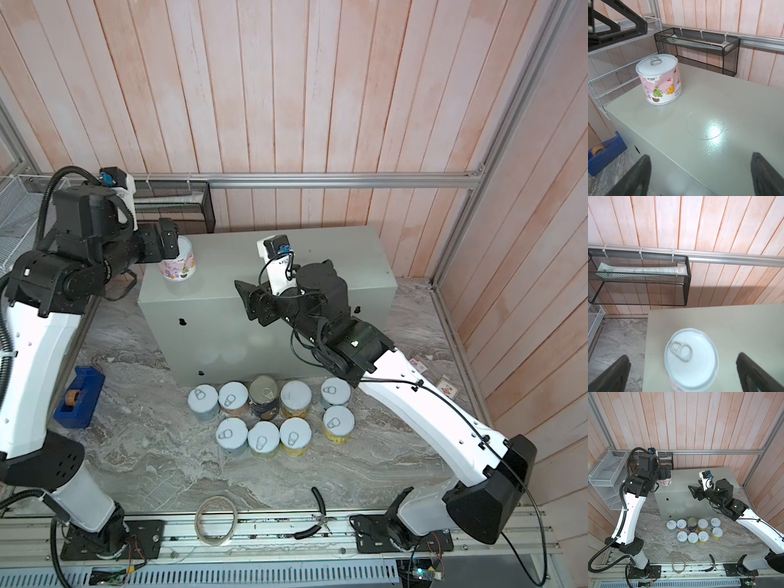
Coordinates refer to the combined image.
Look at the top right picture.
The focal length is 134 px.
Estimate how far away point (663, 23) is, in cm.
69.7
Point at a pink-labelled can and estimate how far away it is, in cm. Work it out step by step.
Location: (659, 80)
Edges: (642, 85), (680, 73)
Apparent span = √((680 - 642)² + (85 - 73)²) = 40 px
True span ≈ 6.7 cm
Depth = focal length × true span / apparent span = 134 × 6.7 / 40 = 22.4 cm
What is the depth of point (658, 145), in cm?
18.4
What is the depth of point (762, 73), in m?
0.500
